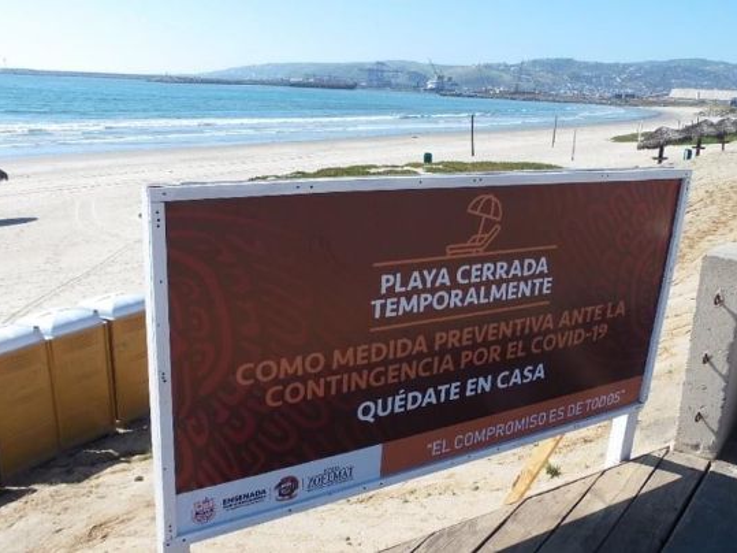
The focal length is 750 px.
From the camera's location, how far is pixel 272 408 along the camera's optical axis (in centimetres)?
238

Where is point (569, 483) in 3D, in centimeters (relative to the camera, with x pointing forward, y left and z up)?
(339, -91, -94)

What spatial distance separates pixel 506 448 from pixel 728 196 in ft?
53.5

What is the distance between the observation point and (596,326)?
3157 millimetres

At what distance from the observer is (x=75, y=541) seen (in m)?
4.68

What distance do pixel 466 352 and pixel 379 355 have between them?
1.32 ft

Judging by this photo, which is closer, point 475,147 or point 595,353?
point 595,353

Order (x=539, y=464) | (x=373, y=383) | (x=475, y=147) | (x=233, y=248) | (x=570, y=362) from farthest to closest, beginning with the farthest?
1. (x=475, y=147)
2. (x=539, y=464)
3. (x=570, y=362)
4. (x=373, y=383)
5. (x=233, y=248)

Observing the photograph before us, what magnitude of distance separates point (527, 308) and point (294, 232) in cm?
108

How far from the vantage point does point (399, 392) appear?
8.81ft

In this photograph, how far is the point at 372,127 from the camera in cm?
6719

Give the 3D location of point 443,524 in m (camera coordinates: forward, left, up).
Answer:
(4.01, -0.40, -1.33)

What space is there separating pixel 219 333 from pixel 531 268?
1246mm

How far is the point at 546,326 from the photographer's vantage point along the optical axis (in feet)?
9.82

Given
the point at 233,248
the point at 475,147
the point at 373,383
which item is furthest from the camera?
the point at 475,147

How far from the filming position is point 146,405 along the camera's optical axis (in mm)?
7092

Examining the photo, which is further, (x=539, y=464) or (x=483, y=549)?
(x=539, y=464)

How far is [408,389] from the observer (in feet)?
8.86

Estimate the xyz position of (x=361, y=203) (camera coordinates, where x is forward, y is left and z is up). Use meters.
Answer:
(2.37, 0.02, 0.23)

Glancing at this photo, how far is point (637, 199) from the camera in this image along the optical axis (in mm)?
3075

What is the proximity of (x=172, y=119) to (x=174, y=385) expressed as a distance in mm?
72106

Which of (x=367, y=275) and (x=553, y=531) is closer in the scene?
(x=367, y=275)

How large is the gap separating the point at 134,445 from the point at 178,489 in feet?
15.0
